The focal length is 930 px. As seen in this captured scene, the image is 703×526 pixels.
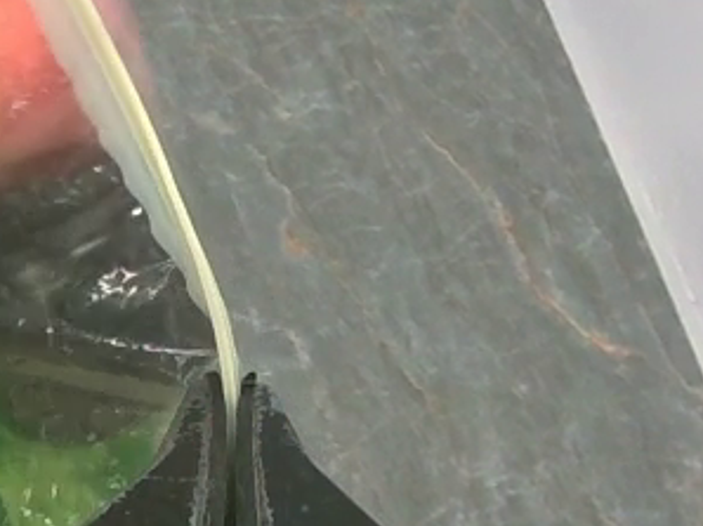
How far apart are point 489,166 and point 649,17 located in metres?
0.162

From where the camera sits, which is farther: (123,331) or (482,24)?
(482,24)

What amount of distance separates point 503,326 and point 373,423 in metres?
0.112

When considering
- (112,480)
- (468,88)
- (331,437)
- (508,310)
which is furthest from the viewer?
(468,88)

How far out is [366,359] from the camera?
1.536 ft

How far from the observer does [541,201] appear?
1.928 ft

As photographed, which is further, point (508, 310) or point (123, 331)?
point (508, 310)

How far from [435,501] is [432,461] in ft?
0.065

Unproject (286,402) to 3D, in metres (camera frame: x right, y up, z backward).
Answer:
(-0.031, -0.066, -0.433)

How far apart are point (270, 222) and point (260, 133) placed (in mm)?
55

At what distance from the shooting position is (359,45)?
56.8 cm

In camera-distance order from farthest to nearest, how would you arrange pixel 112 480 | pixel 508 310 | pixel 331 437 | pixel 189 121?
pixel 508 310 > pixel 189 121 > pixel 331 437 > pixel 112 480

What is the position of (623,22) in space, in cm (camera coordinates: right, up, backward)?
(18.3, 16.3, -65.0)

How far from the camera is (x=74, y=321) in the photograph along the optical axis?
178mm

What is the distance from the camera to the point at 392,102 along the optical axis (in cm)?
56.0

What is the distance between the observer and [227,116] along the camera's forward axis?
19.36 inches

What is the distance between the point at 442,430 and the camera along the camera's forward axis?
1.549ft

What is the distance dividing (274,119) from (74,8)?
32.6 centimetres

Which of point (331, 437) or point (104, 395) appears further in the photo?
point (331, 437)

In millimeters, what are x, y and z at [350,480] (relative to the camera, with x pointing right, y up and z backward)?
(-1, -102, -433)

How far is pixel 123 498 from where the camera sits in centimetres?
9.6

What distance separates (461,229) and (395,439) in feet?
0.468

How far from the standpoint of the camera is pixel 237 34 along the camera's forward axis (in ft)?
1.711
